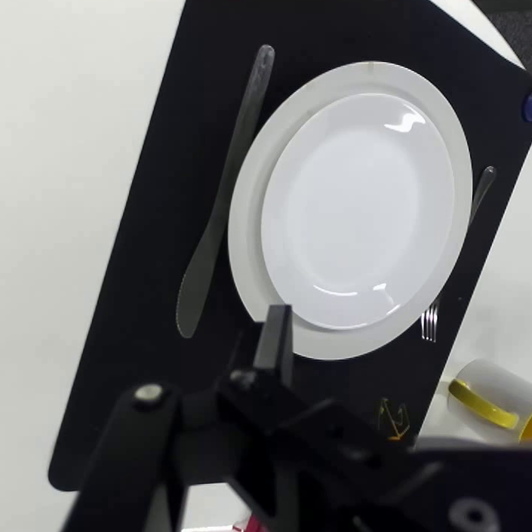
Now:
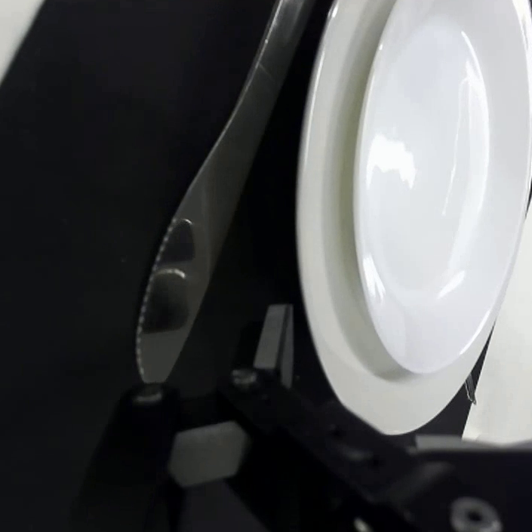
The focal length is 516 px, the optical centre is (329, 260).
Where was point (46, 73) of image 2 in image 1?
[128, 241]
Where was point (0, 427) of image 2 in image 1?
[132, 353]
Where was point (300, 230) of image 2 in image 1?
[235, 278]
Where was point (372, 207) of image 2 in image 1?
[299, 248]
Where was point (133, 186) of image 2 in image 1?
[167, 268]
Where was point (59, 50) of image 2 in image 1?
[131, 232]
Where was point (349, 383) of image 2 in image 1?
hidden
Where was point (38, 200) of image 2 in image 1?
[132, 281]
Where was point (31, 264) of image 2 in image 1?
[133, 302]
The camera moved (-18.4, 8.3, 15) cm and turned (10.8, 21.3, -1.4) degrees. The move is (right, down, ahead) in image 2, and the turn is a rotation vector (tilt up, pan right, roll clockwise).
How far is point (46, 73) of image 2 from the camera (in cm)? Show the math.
Same point in image 1: (128, 241)
Lens distortion: small
With the camera's turn undone = (128, 241) rotated by (-10.8, -21.3, 1.4) degrees = (-151, 339)
Shift in y = 339 - 73 = 266 px
Pixels from centre = 339 - 260 = 79 px
Depth = (focal length · move down - pixels from centre · move ahead) / shift = (516 · 8.3 - 79 · 15) / 266 = (4282.8 - 1185) / 266 = 3097.8 / 266 = 11.6 cm
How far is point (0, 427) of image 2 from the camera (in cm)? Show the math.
Same point in image 1: (132, 353)
Lens distortion: small
With the camera's turn undone = (132, 353) rotated by (-10.8, -21.3, 1.4) degrees = (-169, 491)
Shift in x = -169 - 0 = -169 px
Pixels from centre = -169 - 329 = -498 px
Depth = (focal length · move right - pixels from centre · move ahead) / shift = (516 · (-18.4) - (-498) · 15) / (-169) = (-9494.4 - (-7470)) / (-169) = -2024.4 / (-169) = 12.0 cm
